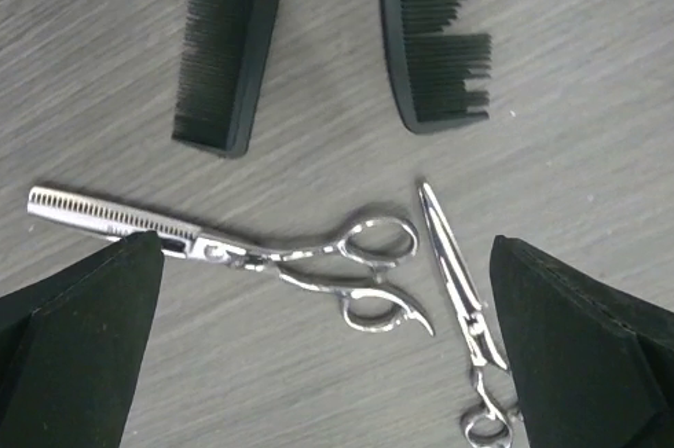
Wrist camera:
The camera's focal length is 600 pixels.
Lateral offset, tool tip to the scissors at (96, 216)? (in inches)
Best guess: 3.4 in to the left.
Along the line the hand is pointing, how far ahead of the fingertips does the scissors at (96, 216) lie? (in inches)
Close to 1.9 in.
